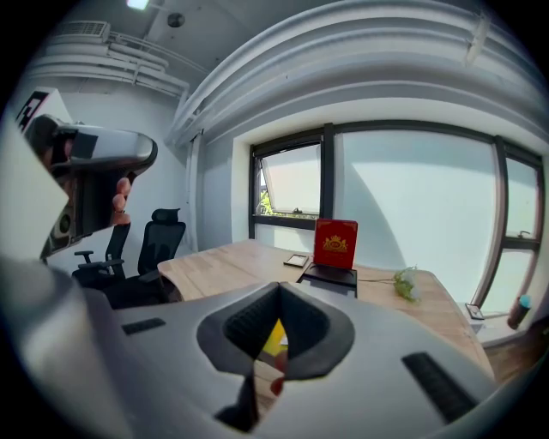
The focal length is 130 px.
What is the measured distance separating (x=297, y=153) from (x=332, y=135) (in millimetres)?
447

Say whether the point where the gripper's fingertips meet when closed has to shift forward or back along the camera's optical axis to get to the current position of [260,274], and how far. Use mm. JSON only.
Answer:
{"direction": "forward", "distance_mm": 472}

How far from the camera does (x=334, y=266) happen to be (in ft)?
1.65

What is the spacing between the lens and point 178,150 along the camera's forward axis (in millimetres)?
1509

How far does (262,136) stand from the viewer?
4.039ft

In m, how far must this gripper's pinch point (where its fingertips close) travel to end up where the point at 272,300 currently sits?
0.02

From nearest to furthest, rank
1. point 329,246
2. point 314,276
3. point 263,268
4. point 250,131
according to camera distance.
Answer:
1. point 314,276
2. point 329,246
3. point 263,268
4. point 250,131

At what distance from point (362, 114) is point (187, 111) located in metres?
1.54

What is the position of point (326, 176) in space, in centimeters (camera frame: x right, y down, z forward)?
(39.9, -35.2, 101.3)

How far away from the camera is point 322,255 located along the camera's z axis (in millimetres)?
535

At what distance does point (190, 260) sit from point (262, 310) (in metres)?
0.82

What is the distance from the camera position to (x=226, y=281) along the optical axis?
50.7 cm

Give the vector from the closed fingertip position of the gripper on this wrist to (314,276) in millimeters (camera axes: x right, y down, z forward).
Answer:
(138, 162, 335)

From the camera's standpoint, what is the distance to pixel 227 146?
4.287 feet

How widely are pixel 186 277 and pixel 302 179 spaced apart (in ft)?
4.24

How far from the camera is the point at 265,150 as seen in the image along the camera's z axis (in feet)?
4.40

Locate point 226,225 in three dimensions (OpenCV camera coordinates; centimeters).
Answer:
(-59.2, 7.7, 138.8)

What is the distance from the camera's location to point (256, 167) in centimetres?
147.4

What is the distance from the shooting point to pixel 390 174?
0.78m

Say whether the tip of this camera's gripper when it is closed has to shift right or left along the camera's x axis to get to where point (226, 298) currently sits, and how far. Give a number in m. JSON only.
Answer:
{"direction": "left", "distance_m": 0.025}

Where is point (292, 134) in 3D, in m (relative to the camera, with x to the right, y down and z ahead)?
(0.143, -0.844, 1.155)

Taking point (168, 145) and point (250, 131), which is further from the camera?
point (168, 145)

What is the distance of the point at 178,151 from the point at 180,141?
16.2 centimetres

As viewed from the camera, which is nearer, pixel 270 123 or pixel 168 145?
pixel 270 123

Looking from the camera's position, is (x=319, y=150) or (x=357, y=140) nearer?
(x=357, y=140)

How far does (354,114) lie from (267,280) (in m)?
1.25

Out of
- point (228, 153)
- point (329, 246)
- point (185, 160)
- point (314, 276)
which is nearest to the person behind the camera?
point (314, 276)
